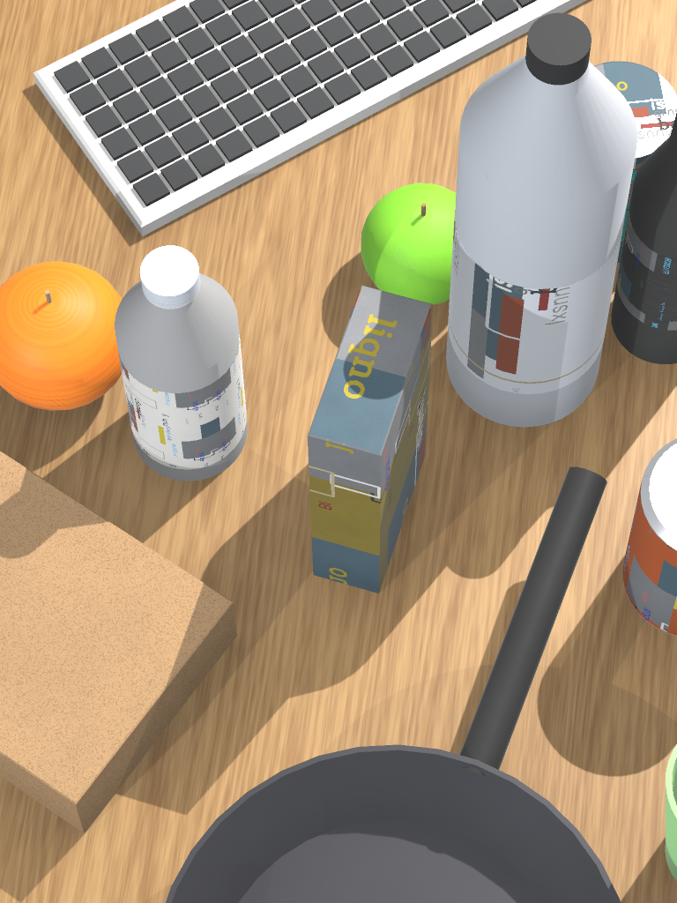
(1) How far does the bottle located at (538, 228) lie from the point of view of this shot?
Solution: 1.27 meters
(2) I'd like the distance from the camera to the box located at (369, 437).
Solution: 1.27 meters
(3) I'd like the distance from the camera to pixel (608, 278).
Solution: 1.36 meters
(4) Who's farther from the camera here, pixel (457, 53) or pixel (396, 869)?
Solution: Pixel (457, 53)
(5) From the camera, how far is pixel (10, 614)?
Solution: 1.36 meters
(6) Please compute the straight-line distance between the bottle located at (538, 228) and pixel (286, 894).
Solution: 0.37 meters
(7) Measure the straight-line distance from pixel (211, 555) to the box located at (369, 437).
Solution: 0.19 meters
